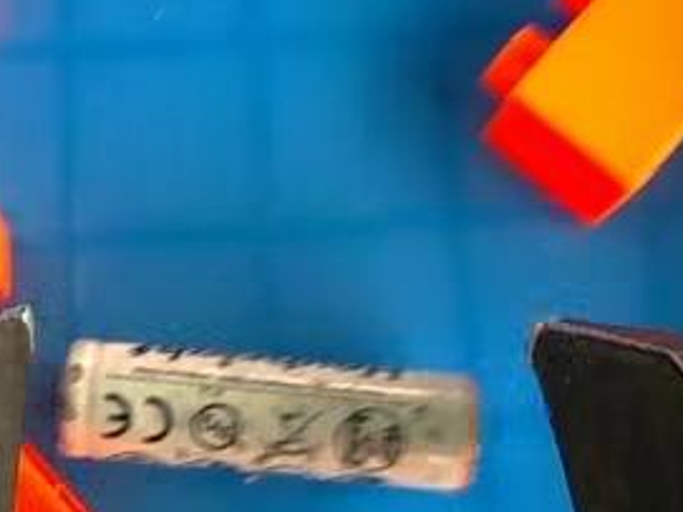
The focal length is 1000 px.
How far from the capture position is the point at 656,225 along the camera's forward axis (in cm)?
13.1

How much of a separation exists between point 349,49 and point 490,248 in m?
0.032

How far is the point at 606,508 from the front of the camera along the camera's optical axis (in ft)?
0.318

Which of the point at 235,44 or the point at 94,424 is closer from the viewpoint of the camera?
the point at 94,424

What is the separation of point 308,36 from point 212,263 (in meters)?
0.034

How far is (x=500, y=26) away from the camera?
13.9cm

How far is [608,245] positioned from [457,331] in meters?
0.022

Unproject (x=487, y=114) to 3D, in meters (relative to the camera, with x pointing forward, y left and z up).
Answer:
(0.135, -0.019, 0.018)

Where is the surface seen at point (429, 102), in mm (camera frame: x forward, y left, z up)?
(134, -11, 20)

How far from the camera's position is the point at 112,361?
0.109 meters

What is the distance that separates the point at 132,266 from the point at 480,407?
1.76 inches

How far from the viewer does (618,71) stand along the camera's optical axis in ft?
0.406

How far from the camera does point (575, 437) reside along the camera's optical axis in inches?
4.10

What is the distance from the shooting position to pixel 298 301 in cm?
12.3

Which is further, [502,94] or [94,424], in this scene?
[502,94]

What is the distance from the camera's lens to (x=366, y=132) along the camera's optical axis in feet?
0.431

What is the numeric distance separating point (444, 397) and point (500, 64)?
45 millimetres

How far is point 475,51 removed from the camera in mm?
138

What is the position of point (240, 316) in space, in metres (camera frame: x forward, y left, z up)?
(0.121, 0.012, -0.007)
